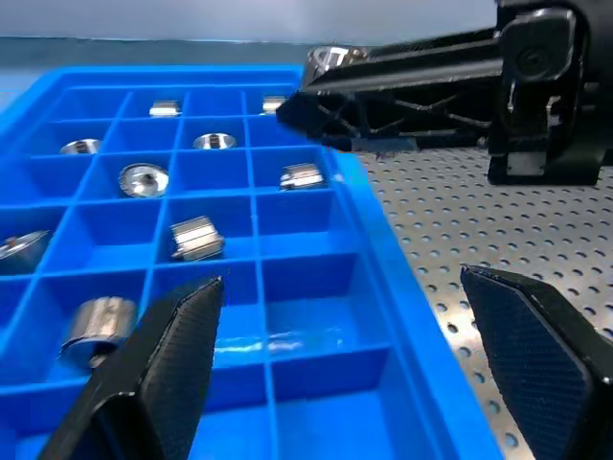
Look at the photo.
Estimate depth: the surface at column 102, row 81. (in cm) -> 32.2
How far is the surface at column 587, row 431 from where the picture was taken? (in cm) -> 6.0
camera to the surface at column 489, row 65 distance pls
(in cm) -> 10.7
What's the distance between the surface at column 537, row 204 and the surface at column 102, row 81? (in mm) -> 381
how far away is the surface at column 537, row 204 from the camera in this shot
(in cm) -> 31.0
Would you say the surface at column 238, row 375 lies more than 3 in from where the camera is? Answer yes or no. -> yes
